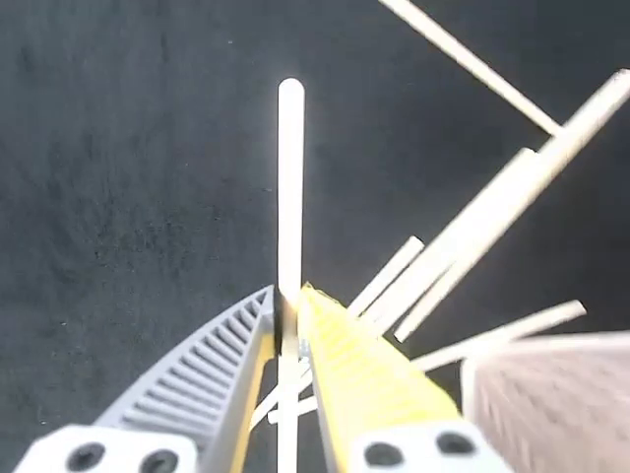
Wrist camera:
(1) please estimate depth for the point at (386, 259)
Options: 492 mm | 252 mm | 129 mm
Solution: 252 mm
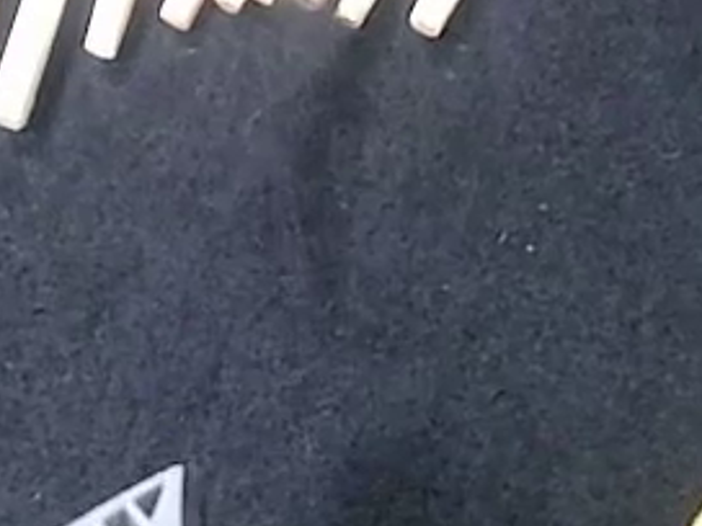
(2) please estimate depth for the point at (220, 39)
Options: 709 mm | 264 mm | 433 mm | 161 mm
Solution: 161 mm
